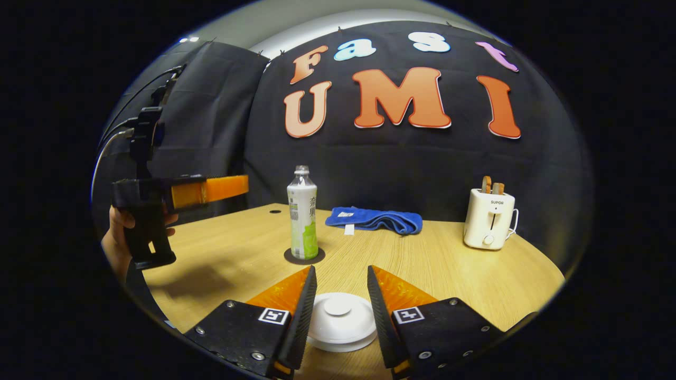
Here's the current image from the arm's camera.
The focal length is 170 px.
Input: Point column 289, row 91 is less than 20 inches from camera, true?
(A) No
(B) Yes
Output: (A) No
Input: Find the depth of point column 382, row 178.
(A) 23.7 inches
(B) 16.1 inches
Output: (A) 23.7 inches
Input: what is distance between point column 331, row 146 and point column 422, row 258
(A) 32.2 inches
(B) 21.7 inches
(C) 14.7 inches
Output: (B) 21.7 inches
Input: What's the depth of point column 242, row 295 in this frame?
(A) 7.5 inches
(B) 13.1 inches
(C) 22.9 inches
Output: (A) 7.5 inches
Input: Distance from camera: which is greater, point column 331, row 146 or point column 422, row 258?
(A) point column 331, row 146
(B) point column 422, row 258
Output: (A) point column 331, row 146
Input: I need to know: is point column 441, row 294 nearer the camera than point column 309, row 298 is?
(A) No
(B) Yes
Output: (A) No
